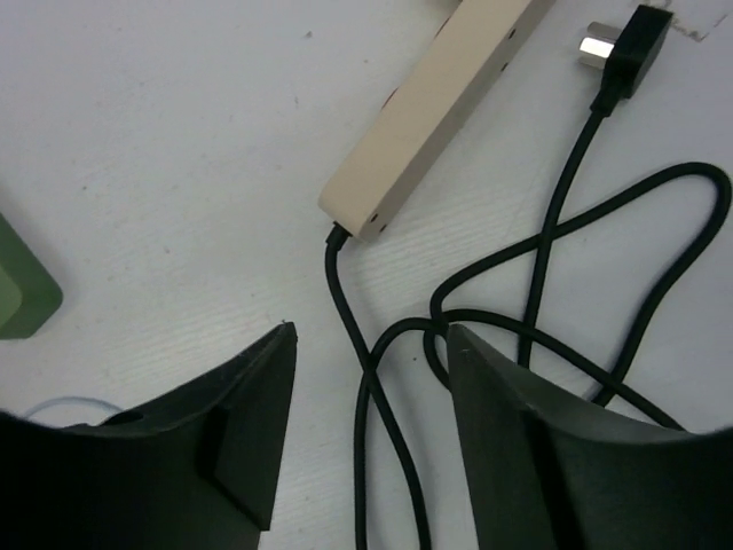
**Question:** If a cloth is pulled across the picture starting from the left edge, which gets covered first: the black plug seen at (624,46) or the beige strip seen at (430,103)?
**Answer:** the beige strip

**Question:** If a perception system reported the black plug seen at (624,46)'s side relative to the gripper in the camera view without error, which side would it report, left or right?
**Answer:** right

